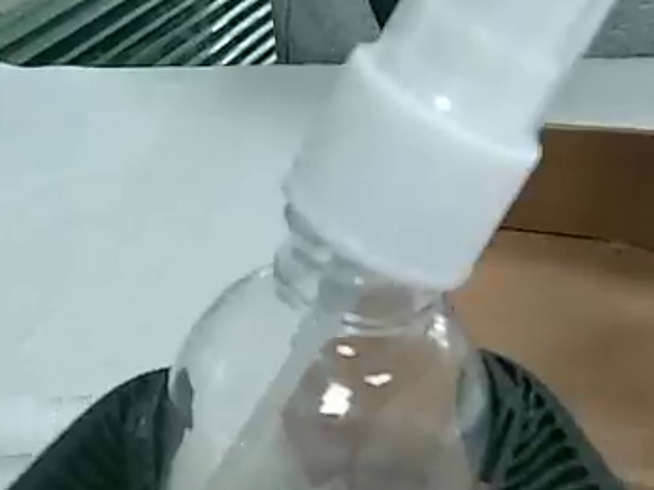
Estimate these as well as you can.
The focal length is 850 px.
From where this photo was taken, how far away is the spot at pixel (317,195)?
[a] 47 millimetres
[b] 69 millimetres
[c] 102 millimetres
c
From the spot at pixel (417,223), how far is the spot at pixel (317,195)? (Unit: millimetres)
13 millimetres
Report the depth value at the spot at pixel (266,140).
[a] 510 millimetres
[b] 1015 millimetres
a
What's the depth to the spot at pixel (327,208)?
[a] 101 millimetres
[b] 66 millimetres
a
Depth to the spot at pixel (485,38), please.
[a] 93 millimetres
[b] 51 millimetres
a
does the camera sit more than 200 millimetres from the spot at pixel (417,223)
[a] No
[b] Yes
a
